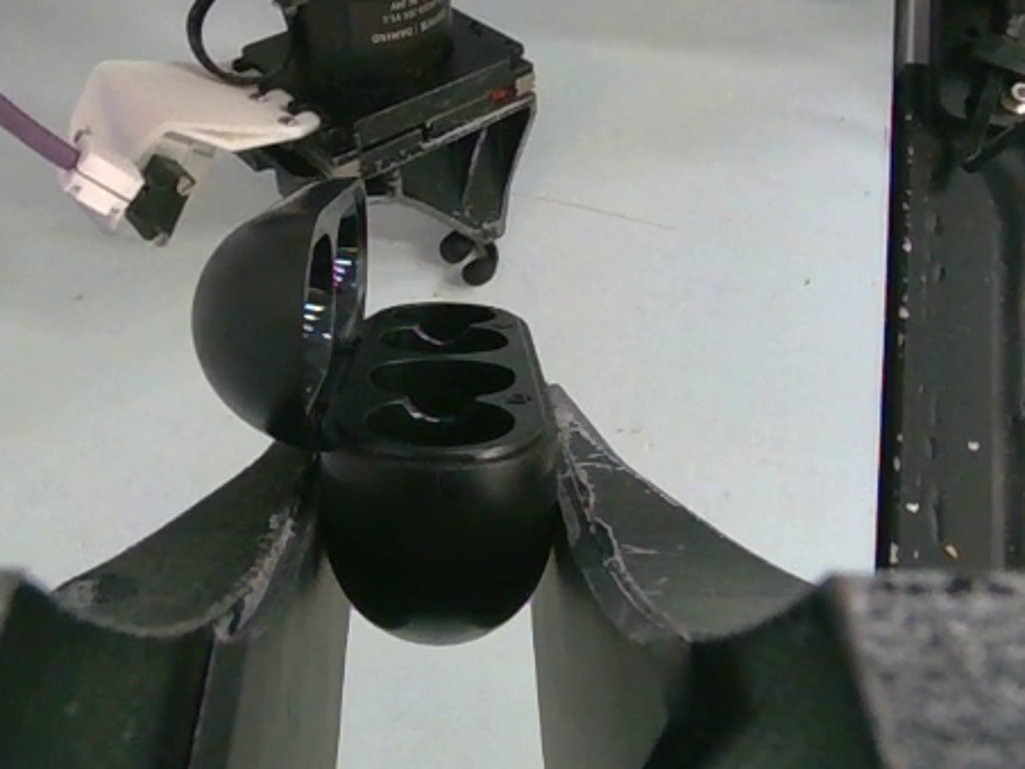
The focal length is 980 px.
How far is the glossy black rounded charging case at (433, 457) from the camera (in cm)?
10.3
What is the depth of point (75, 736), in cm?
4.5
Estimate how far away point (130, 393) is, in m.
0.405
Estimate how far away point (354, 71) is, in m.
0.318
